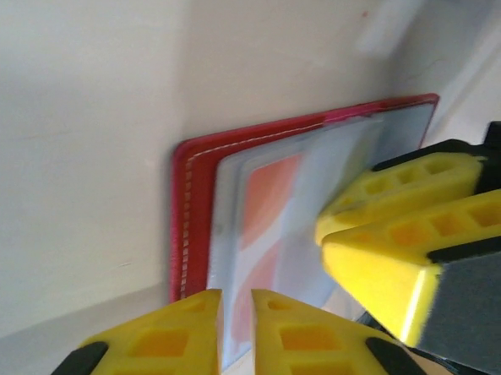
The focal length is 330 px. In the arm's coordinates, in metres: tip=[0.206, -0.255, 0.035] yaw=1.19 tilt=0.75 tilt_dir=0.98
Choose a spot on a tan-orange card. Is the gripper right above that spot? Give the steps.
Tan-orange card: pixel (269, 187)
Spot straight below the gripper: (201, 273)
Offset right in the image ~ 0.028 m
Offset up in the image ~ 0.021 m
Image right, in the arm's axes = (cos(yaw), sin(yaw)) = (cos(1.19), sin(1.19)) = (0.372, 0.928)
Image up, in the arm's axes = (-sin(yaw), cos(yaw)) = (-0.928, 0.372)
Move = offset right * image right + offset up * image up = 0.028 * (0.372, 0.928) + 0.021 * (-0.928, 0.372) = (-0.009, 0.034) m
Goal = tip + move = (0.206, -0.255) + (-0.009, 0.034) = (0.197, -0.221) m
Length of the move = sqrt((-0.009)**2 + 0.034**2) = 0.035 m
Lined up (within 0.02 m)? 0.035 >= 0.02, so no
